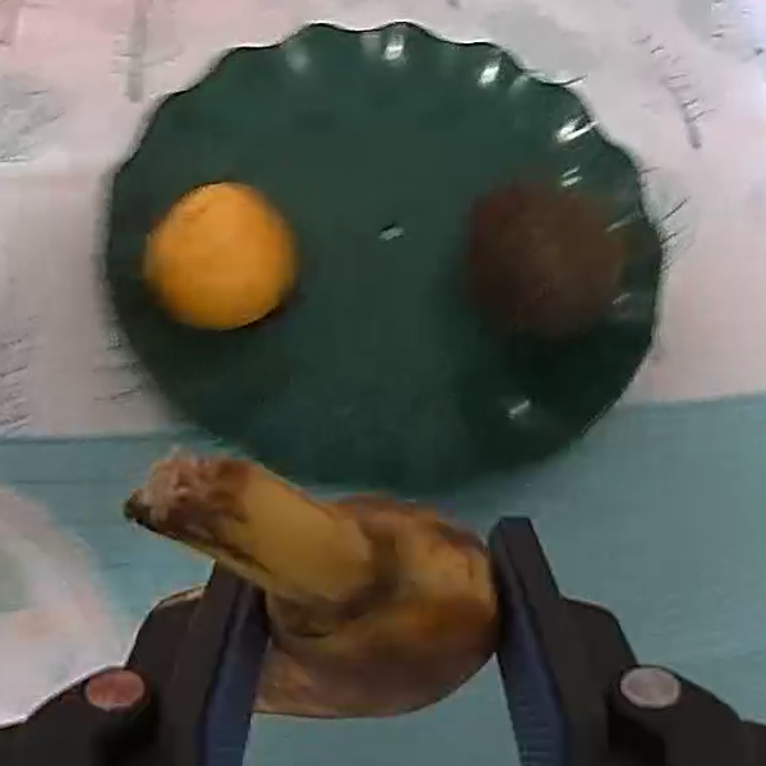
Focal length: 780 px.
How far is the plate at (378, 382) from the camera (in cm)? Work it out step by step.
True span ≈ 23.4 cm
Edge pixels: (106, 228), (658, 283)
Apparent span = √((658 - 106)² + (283 - 228)²) = 555 px
Depth = focal length × true span / apparent span = 780 × 23.4 / 555 = 32.9 cm
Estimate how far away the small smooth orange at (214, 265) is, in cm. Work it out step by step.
True span ≈ 5.6 cm
Edge pixels: (166, 310), (276, 209)
Apparent span = √((276 - 166)² + (310 - 209)²) = 149 px
Depth = focal length × true span / apparent span = 780 × 5.6 / 149 = 29.3 cm
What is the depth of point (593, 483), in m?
0.301
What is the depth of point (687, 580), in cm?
28.4
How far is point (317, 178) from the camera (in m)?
0.351
